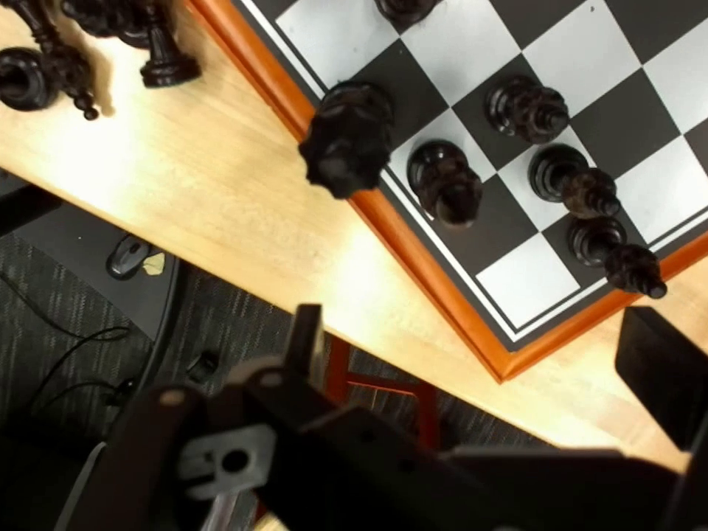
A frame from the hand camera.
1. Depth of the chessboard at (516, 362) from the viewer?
31 centimeters
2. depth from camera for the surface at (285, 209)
30 centimeters
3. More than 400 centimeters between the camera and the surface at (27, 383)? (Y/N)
N
